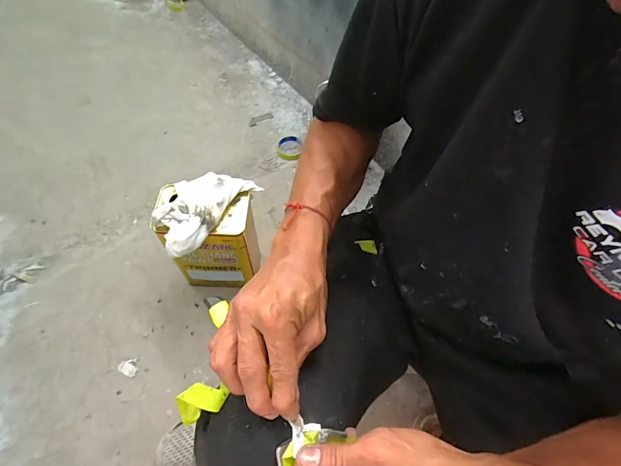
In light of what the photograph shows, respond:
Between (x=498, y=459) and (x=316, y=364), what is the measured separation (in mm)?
140

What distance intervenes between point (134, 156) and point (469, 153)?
102.2 centimetres

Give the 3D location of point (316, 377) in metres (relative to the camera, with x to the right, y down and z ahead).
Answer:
(0.005, 0.122, 0.294)

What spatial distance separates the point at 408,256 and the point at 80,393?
719 mm

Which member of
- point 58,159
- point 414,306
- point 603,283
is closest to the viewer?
point 603,283

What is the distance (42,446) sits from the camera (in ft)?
2.114

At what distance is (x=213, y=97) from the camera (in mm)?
1185

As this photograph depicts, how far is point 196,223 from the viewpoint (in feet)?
1.936

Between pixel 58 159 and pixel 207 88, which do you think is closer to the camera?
pixel 58 159

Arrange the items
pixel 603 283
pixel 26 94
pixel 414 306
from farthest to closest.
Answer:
pixel 26 94, pixel 414 306, pixel 603 283

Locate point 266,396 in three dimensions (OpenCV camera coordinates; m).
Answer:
(-0.032, 0.119, 0.254)

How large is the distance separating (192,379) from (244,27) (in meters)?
1.119

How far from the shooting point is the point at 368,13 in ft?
0.905

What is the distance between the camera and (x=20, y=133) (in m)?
1.086

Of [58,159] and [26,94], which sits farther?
[26,94]

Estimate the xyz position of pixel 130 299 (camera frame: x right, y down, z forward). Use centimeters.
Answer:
(-41.3, 15.2, 80.0)

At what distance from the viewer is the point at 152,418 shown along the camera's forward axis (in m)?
0.681

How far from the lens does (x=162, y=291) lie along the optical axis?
0.809m

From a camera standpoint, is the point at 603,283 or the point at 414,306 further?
the point at 414,306

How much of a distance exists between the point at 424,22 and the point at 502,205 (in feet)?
0.425

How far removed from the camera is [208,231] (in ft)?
1.983

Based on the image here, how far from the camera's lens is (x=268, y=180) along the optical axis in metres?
0.988

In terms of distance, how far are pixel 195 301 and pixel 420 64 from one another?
2.326ft
